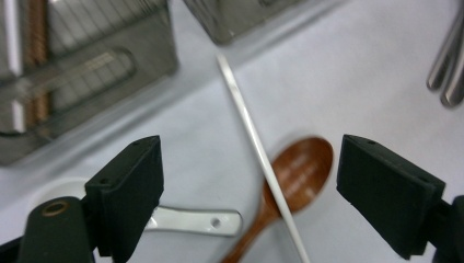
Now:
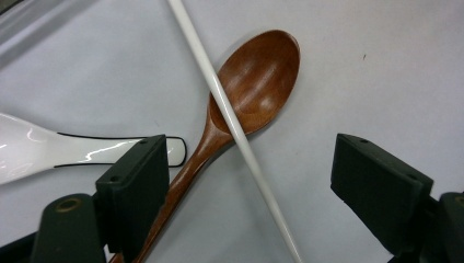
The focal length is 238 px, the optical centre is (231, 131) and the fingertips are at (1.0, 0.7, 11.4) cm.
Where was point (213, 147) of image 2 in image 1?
[263, 222]
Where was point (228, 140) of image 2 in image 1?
[275, 217]
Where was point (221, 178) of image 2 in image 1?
[267, 248]
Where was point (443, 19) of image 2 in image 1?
[436, 130]
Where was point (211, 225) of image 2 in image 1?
out of view
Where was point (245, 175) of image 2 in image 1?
[286, 245]
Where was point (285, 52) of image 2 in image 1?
[322, 153]
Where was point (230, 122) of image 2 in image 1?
[278, 198]
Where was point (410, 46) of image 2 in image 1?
[413, 149]
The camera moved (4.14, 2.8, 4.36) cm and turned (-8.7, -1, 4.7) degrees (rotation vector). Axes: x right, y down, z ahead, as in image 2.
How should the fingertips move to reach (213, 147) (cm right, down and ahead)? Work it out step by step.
In image 1: (263, 222)
Lens distortion: small
Corrected for the turn = (263, 222) rotated by (8.7, 1, -4.7) degrees = (271, 180)
Shift in x = 271 - 213 = 58 px
Pixels from centre = 271 - 231 = 40 px
Depth = (focal length * move right - pixels from centre * move ahead) / shift = (238 * 4.14 - 40 * 4.36) / 58 = (985.32 - 174.4) / 58 = 810.92 / 58 = 14.0 cm
Right of the camera = (x - centre x) * depth / focal length = (213 - 231) * 14.0 / 238 = -1.1 cm
Down from the camera = (y - centre y) * depth / focal length = (147 - 131) * 14.0 / 238 = 0.9 cm
Offset = (right, down, depth) - fingertips = (-1.1, 0.9, 14.0) - (1.0, 0.7, 11.4) = (-2.1, 0.2, 2.6) cm
Between the fingers? no
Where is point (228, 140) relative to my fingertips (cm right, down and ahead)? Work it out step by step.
In image 1: (275, 217)
Lens distortion: small
Corrected for the turn = (275, 217) rotated by (8.7, 1, -4.7) degrees = (283, 174)
Shift in x = 283 - 228 = 55 px
Pixels from centre = 283 - 231 = 52 px
Depth = (focal length * move right - pixels from centre * move ahead) / shift = (238 * 4.14 - 52 * 4.36) / 55 = (985.32 - 226.72) / 55 = 758.6 / 55 = 13.8 cm
Right of the camera = (x - centre x) * depth / focal length = (228 - 231) * 13.8 / 238 = -0.2 cm
Down from the camera = (y - centre y) * depth / focal length = (140 - 131) * 13.8 / 238 = 0.5 cm
Offset = (right, down, depth) - fingertips = (-0.2, 0.5, 13.8) - (1.0, 0.7, 11.4) = (-1.2, -0.2, 2.4) cm
Between the fingers? no
